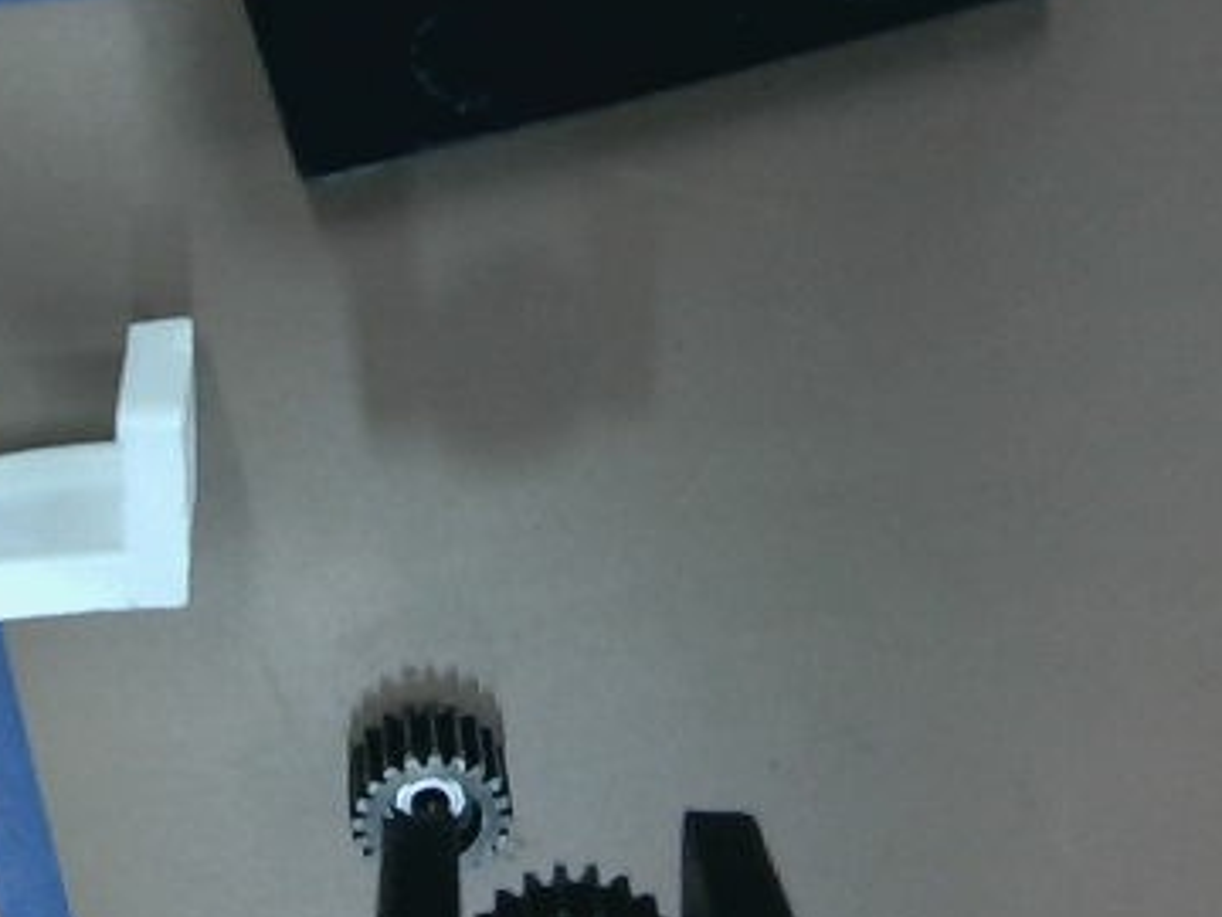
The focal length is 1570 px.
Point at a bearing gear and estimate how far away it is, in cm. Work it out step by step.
Position in the image: (412, 755)
Opposite edges: (351, 784), (504, 784)
Span in the image = 504 - 351 = 153 px
True span ~ 2.0 cm
Distance from the camera = focal length * true span / span in the image = 1570 * 2.0 / 153 = 20.5 cm
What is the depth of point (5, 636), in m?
0.203
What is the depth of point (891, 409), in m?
0.200
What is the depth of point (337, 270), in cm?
18.9
